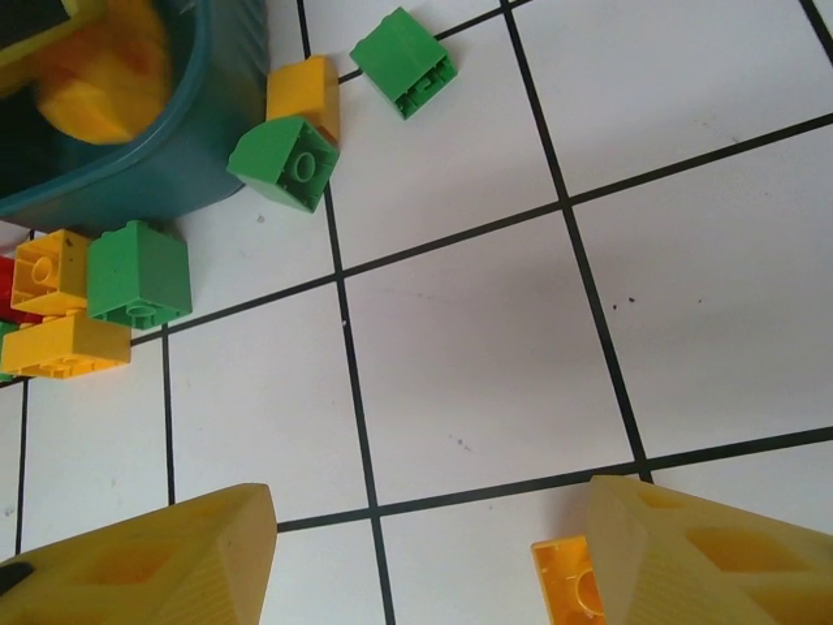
Treated as a south-up map, would the orange-yellow brick at x=302, y=90 lie to the north of the green brick at x=137, y=266?
Answer: no
If this photo were flipped left to right, which half would the green brick at x=137, y=266 appear in, left or right?
Answer: right
A robot computes the horizontal offset from the green brick at x=137, y=266 to the orange-yellow brick at x=302, y=90 in image pixels, with x increasing rightward. Is that offset negative or positive?
Answer: positive
